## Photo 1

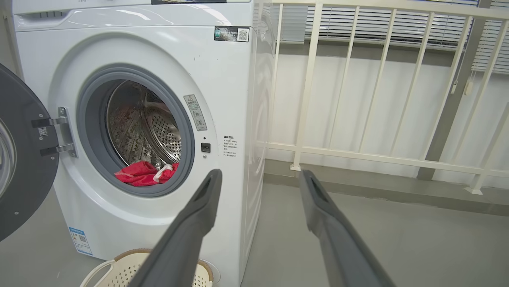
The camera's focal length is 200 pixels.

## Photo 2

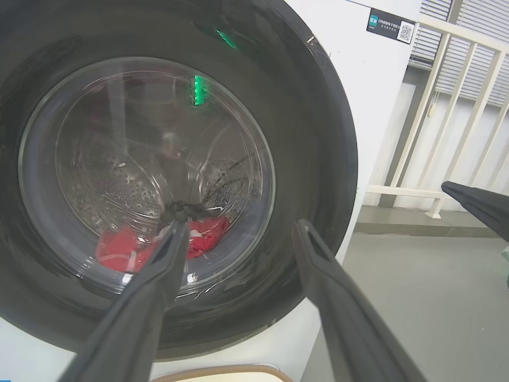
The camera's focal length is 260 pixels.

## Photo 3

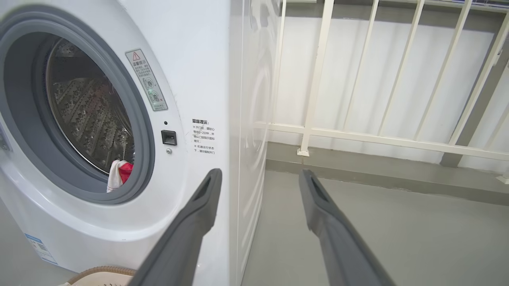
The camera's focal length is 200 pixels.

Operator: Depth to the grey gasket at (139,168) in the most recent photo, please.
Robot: Roughly 325 millimeters from the viewpoint.
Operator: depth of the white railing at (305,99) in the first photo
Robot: I'd say 1218 millimeters.
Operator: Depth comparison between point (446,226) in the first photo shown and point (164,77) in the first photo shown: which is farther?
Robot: Point (446,226) in the first photo shown is further.
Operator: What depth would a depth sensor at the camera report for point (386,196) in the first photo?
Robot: Point (386,196) in the first photo sits about 1207 millimeters away.
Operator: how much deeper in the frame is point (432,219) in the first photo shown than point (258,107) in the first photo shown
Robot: Point (432,219) in the first photo shown is farther by 520 millimeters.
